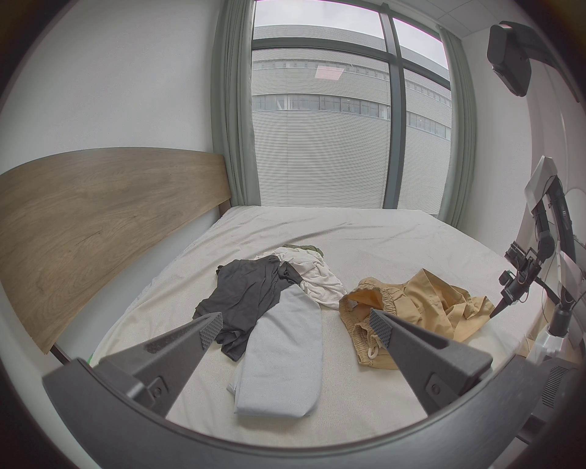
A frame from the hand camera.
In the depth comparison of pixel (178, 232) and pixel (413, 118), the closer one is pixel (178, 232).
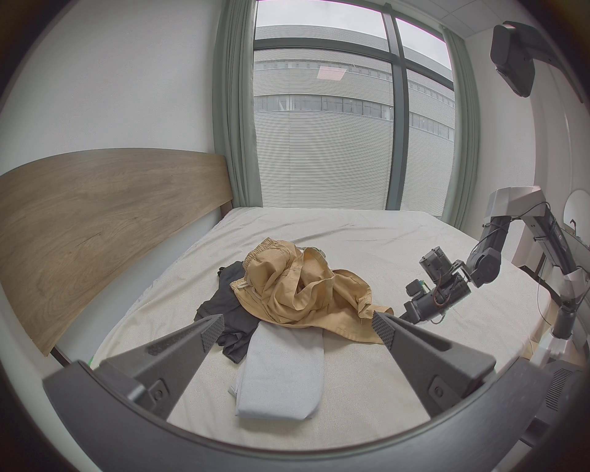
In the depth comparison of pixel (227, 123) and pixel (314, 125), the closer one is pixel (227, 123).
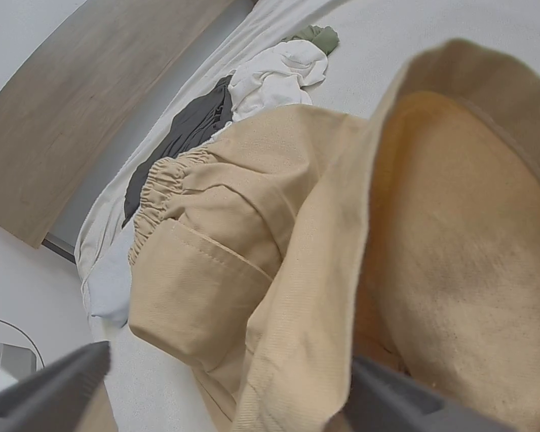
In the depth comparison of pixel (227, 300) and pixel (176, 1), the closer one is pixel (227, 300).
